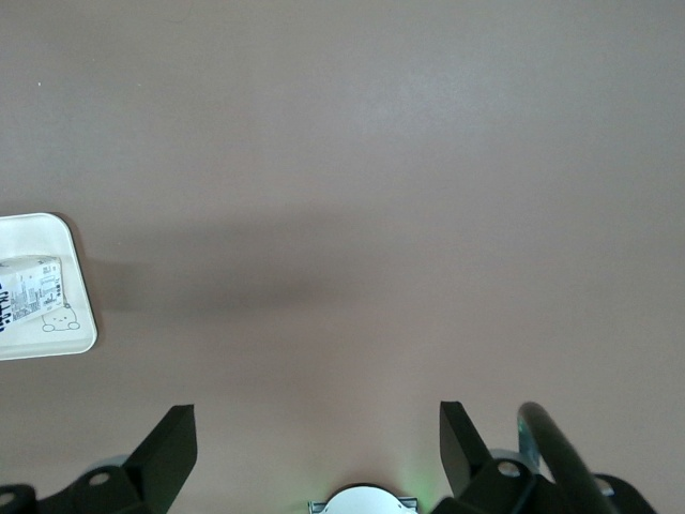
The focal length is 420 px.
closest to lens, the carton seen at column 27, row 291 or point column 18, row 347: The carton seen at column 27, row 291.
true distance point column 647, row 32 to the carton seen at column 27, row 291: 86.9 cm.
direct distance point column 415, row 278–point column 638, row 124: 36.0 cm.
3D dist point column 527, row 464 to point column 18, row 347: 78.0 cm.
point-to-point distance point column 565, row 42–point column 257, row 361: 61.7 cm.
